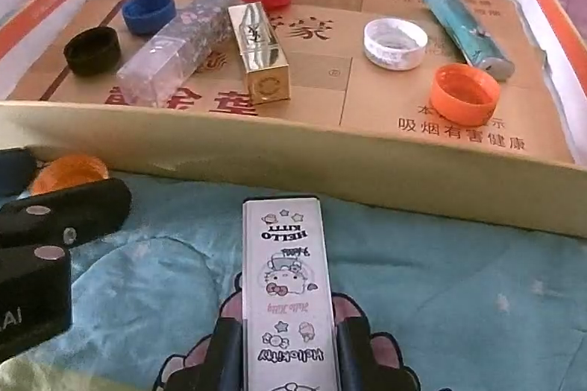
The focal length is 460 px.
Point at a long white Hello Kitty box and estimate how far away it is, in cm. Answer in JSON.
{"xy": [291, 297], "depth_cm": 12.4}
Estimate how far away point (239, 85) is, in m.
0.201
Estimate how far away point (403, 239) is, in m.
0.146
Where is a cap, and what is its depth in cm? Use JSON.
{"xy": [71, 173], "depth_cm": 15.7}
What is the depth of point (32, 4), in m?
0.217
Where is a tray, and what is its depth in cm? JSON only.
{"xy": [272, 164], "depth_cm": 15.0}
